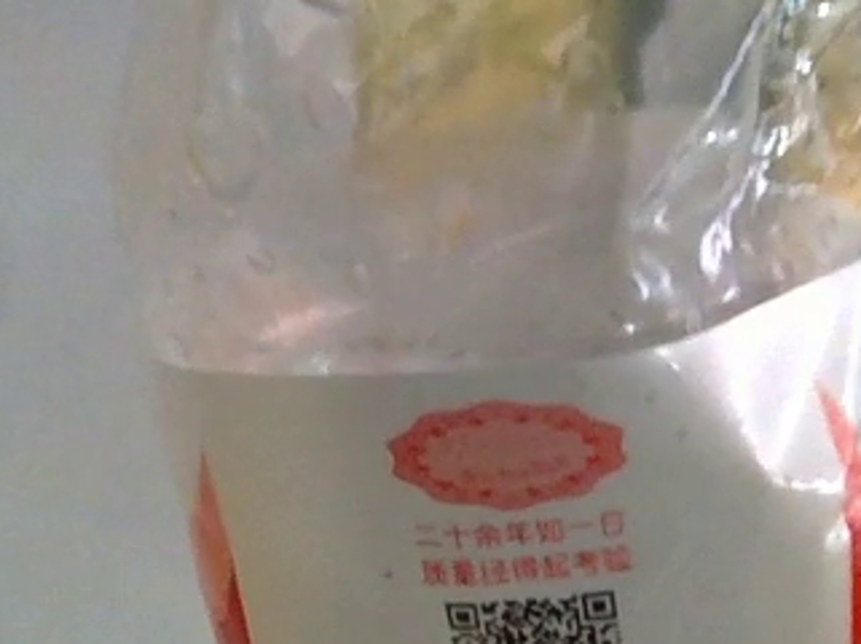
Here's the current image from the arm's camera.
Whats the length of the red label at (494, 452)
1.4 cm
the depth at the red label at (494, 452)?
[A] 3.7 cm
[B] 2.1 cm
[C] 6.5 cm
[D] 1.2 cm
C
